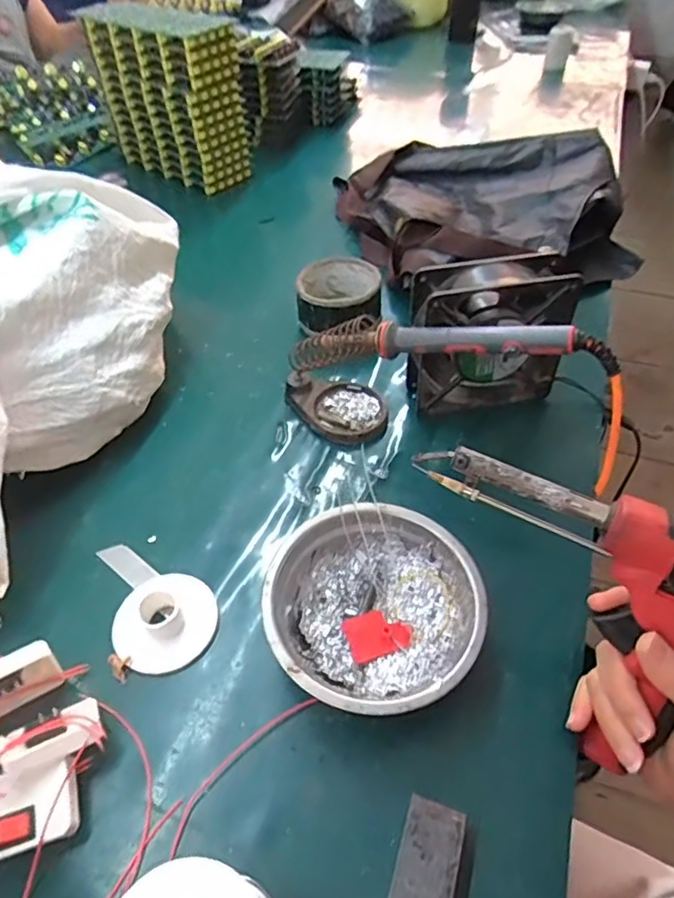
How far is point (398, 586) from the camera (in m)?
0.328
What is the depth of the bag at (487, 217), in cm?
68.3
